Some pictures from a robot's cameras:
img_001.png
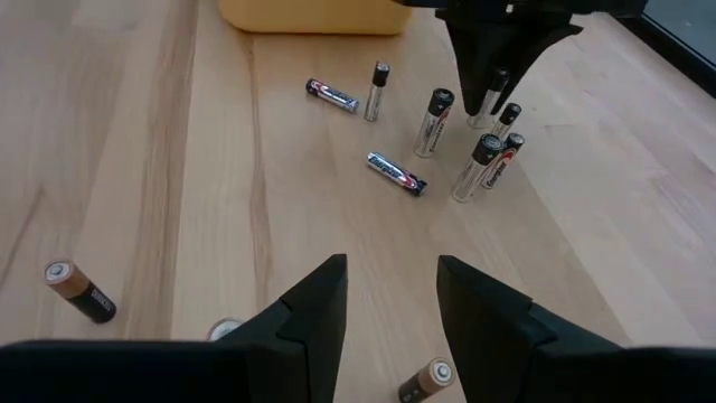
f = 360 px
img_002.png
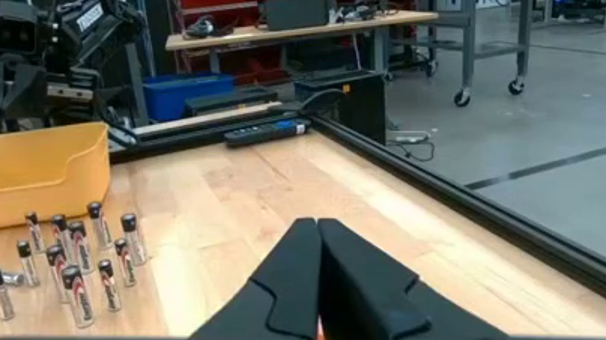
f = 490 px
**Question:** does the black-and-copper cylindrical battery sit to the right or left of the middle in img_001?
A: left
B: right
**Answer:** A

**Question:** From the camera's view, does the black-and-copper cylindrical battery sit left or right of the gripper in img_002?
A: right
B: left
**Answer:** B

